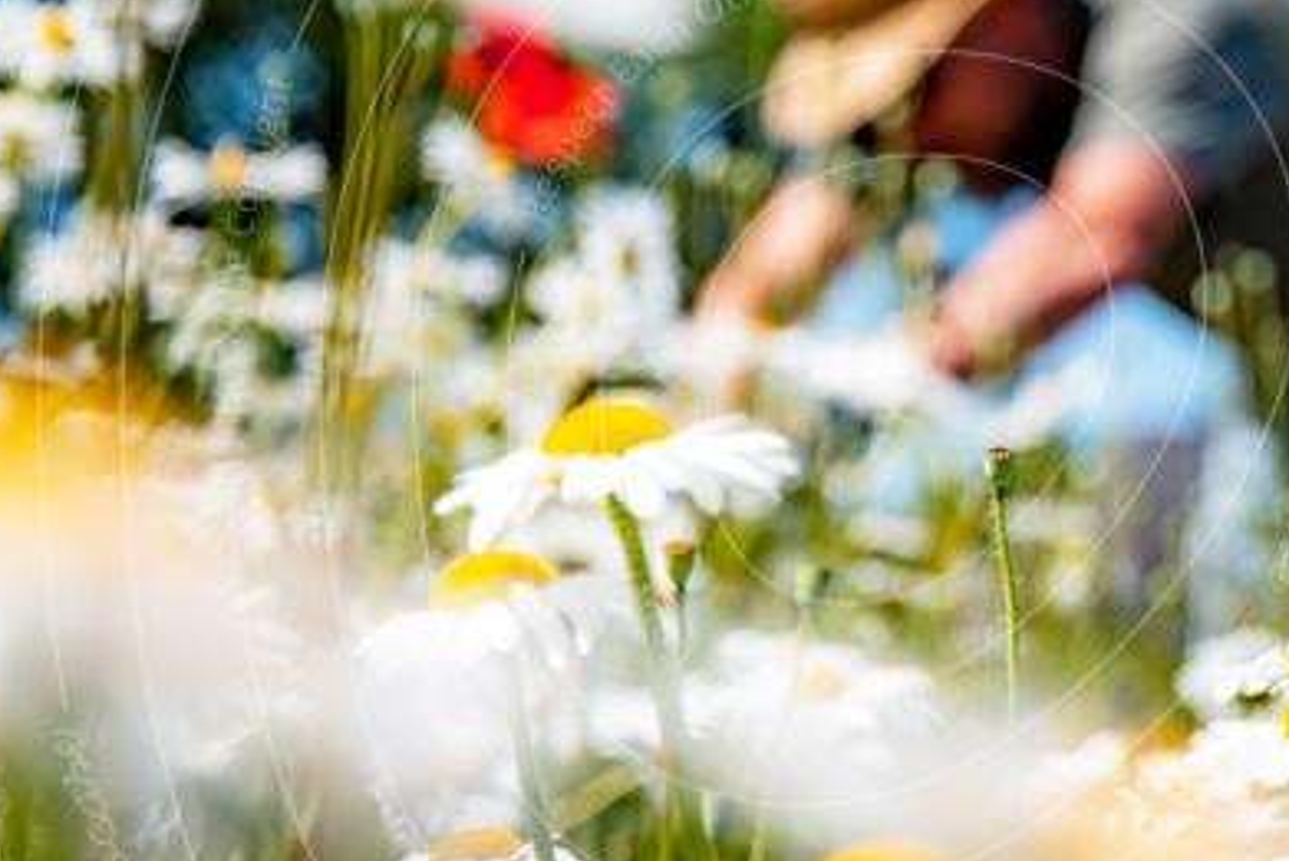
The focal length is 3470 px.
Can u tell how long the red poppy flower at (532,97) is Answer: About 0.07 metres.
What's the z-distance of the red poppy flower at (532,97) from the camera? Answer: About 1.27 metres.
